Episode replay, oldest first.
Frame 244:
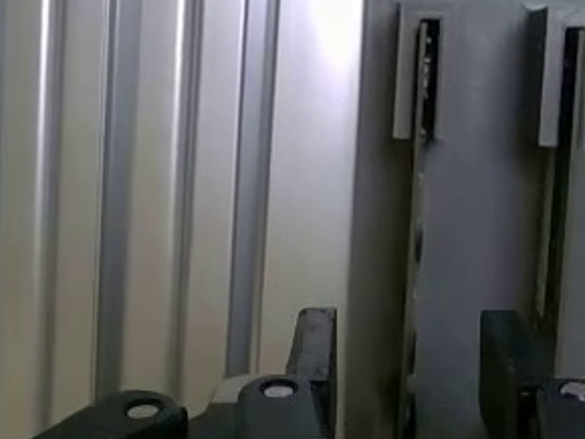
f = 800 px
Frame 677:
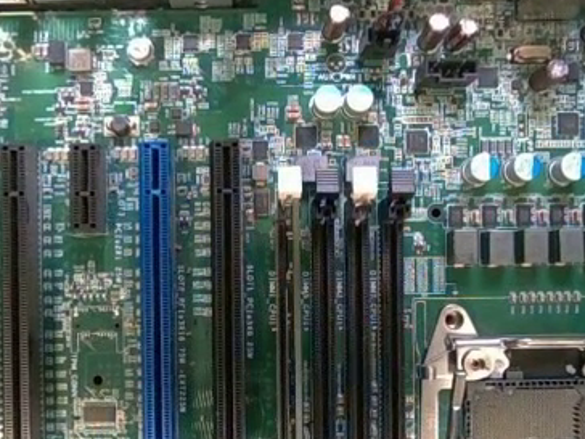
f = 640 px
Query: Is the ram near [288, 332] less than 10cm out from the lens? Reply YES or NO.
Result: NO
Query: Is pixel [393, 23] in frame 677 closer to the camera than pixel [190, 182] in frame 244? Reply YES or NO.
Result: YES
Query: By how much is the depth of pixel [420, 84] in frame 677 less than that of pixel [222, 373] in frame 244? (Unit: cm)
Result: 4.5
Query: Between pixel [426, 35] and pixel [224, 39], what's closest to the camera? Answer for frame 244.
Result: pixel [426, 35]
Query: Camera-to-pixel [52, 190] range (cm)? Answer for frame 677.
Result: 19.0
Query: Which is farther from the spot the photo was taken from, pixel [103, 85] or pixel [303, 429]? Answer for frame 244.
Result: pixel [103, 85]
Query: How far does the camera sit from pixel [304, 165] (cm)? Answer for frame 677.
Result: 19.2
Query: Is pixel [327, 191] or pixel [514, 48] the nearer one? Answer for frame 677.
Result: pixel [327, 191]
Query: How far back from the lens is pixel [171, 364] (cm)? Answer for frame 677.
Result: 17.9
